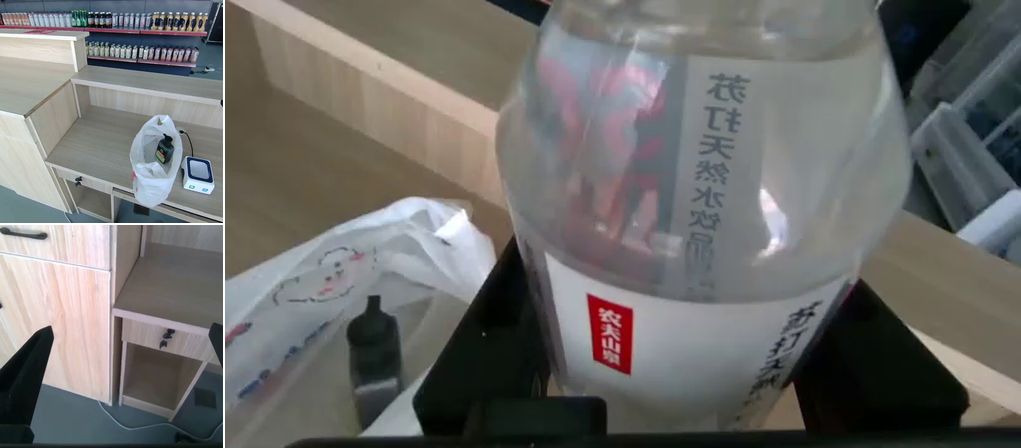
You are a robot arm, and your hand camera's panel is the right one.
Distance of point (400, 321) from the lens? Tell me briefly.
The z-distance from the camera to point (400, 321) is 0.420 m.
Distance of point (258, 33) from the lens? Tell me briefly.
The z-distance from the camera to point (258, 33) is 0.579 m.
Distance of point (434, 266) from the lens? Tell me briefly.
The z-distance from the camera to point (434, 266) is 0.434 m.
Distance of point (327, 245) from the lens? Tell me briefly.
The z-distance from the camera to point (327, 245) is 0.382 m.
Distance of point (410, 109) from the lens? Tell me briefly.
The z-distance from the camera to point (410, 109) is 0.540 m.
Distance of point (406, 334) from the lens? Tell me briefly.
The z-distance from the camera to point (406, 334) is 0.412 m.
